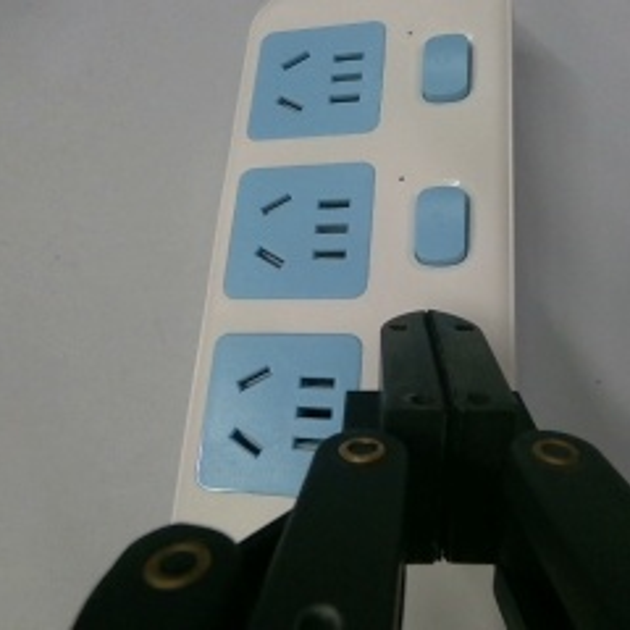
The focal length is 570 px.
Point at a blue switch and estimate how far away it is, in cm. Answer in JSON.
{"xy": [447, 56], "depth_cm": 13.7}
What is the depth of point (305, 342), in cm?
12.4
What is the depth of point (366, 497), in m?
0.061
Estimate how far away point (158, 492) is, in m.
0.152
